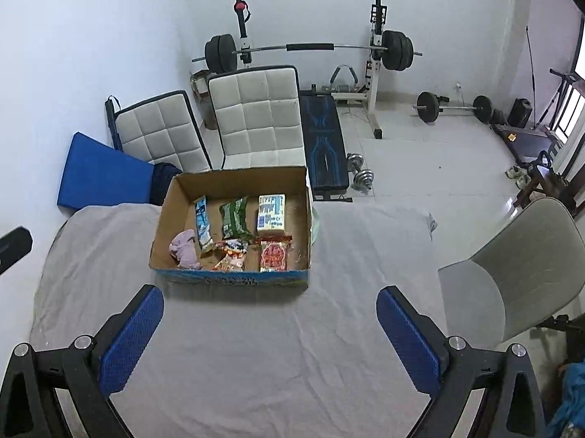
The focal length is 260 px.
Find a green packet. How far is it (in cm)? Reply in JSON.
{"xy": [234, 218], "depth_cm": 61.5}
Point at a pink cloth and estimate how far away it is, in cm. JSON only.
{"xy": [184, 249], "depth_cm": 58.6}
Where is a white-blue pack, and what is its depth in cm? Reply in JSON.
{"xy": [272, 213], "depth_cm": 59.9}
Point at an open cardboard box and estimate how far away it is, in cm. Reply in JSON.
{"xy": [229, 179], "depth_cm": 63.7}
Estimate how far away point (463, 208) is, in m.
1.38
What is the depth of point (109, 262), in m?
0.63
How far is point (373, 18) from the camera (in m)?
1.34
